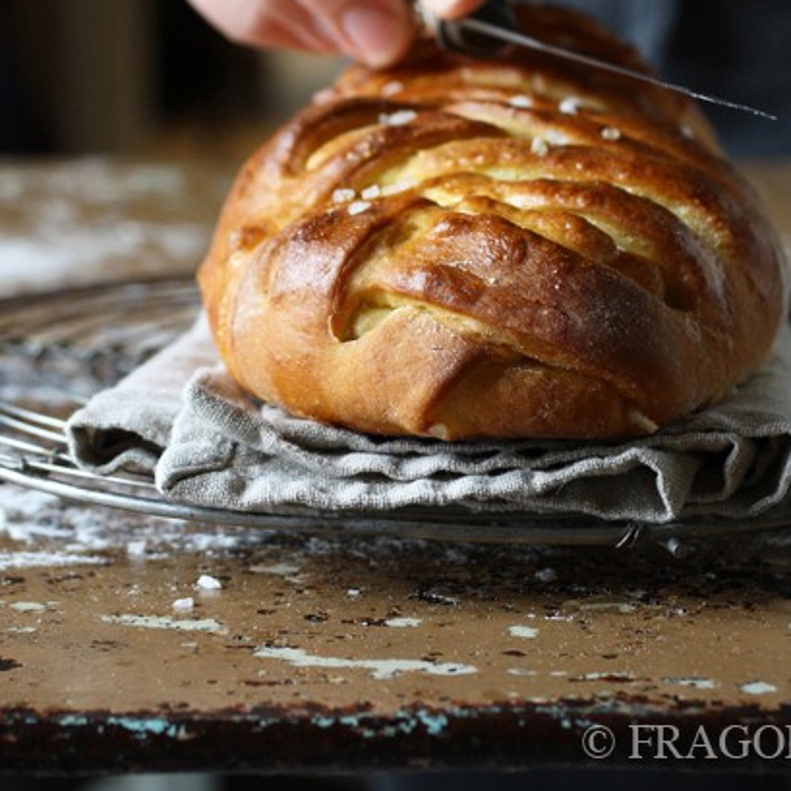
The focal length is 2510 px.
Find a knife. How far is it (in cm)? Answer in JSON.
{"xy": [505, 31], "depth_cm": 65.9}
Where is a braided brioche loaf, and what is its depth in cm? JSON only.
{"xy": [496, 248], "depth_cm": 57.2}
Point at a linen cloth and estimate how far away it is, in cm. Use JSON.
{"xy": [432, 470], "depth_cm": 55.8}
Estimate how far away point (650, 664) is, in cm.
51.9
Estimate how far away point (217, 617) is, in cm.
54.0
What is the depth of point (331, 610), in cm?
54.4
